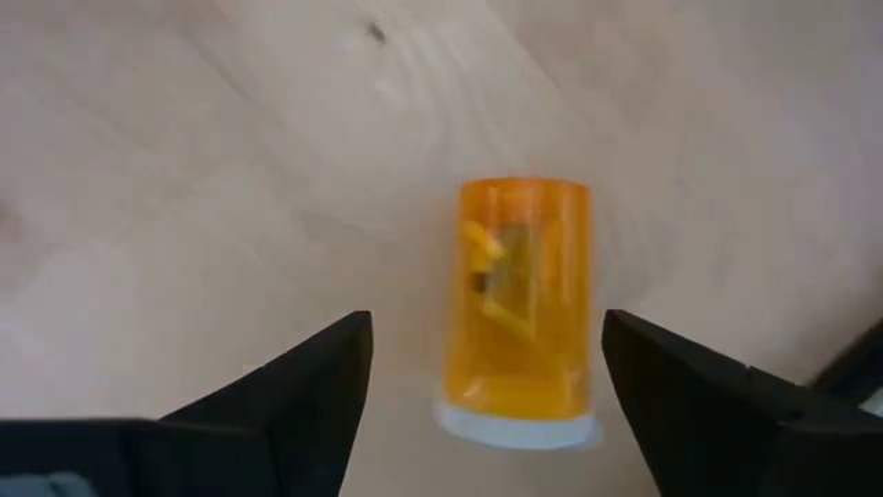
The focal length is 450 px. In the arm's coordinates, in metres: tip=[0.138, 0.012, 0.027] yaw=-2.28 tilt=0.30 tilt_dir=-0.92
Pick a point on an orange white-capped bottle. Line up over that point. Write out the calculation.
Orange white-capped bottle: pixel (516, 401)
Spot straight below the gripper: (476, 312)
Gap right in the picture ≈ 0.011 m
Gap up in the picture ≈ -0.025 m
Picture right, in the arm's axes = (cos(yaw), sin(yaw)) = (cos(-2.28), sin(-2.28)) = (-0.651, -0.759)
Picture up, in the arm's axes = (-sin(yaw), cos(yaw)) = (0.759, -0.651)
Move = gap right * picture right + gap up * picture up = 0.011 * (-0.651, -0.759) + (-0.025) * (0.759, -0.651) = (-0.026, 0.008) m
Target = tip + move = (0.138, 0.012) + (-0.026, 0.008) = (0.112, 0.020) m
Length of the move = sqrt((-0.026)^2 + 0.008^2) = 0.027 m
Lined up already (within 0.02 m)? 0.027 >= 0.02, so no
